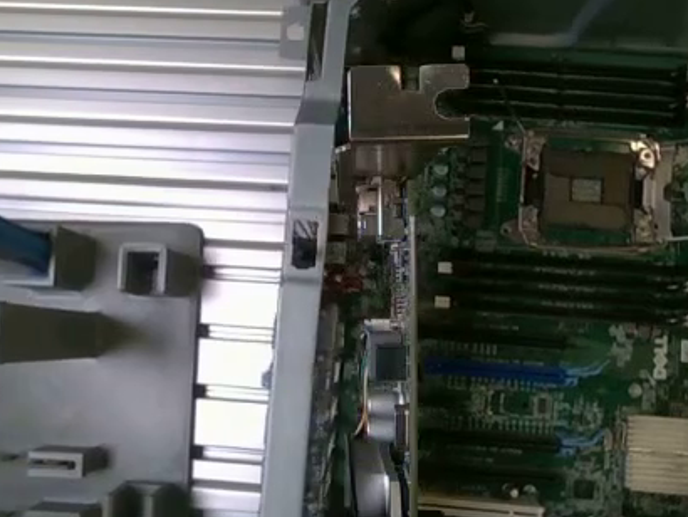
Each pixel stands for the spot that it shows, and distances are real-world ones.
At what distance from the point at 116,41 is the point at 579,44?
12.23 inches

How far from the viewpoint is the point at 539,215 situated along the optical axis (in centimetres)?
41.4

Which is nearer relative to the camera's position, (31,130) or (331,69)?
(331,69)

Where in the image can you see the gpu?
(396, 336)

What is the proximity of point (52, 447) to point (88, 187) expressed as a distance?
0.173m

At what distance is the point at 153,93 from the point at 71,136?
6.4 centimetres

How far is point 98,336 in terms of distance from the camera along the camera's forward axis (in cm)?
42.5

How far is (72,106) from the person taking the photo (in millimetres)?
454

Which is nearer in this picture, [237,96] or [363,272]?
[363,272]

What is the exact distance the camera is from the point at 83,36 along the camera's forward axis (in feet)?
1.514

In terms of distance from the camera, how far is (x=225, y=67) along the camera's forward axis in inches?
17.82

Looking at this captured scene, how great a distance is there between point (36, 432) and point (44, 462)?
3.1 centimetres

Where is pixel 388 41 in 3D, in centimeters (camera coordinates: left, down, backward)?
(-2.8, -13.7, -42.0)

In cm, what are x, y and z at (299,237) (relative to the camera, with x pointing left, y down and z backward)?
(1.8, -0.8, -26.5)

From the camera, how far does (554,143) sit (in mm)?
421

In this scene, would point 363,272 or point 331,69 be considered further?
point 363,272

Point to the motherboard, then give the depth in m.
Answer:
[599,301], 0.407 m

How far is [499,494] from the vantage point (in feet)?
1.288

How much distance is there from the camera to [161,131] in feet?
1.473
